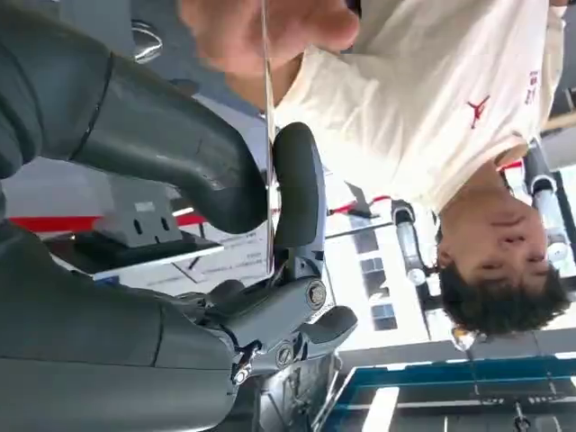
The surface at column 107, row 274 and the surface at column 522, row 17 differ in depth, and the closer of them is the surface at column 522, row 17.
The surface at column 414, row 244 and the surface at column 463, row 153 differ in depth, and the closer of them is the surface at column 463, row 153.
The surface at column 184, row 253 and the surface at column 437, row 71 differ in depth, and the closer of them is the surface at column 437, row 71.
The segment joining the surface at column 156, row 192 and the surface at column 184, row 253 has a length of 0.219m.
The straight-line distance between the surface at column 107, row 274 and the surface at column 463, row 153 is 0.909m.
